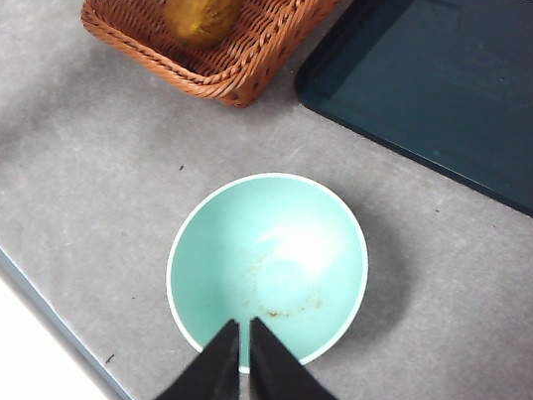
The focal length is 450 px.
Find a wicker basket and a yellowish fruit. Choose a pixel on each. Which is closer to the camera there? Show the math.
Wicker basket: at (243, 58), depth ≈ 31.4 cm
Yellowish fruit: at (202, 13), depth ≈ 36.3 cm
Compare the depths: 31.4 < 36.3
Closer: wicker basket
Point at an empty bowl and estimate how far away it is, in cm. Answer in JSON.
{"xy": [267, 264], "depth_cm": 31.6}
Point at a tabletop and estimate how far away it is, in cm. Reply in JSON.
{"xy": [65, 188], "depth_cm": 40.2}
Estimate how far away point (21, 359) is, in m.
0.35
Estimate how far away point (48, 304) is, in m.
0.36
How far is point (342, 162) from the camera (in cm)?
33.0
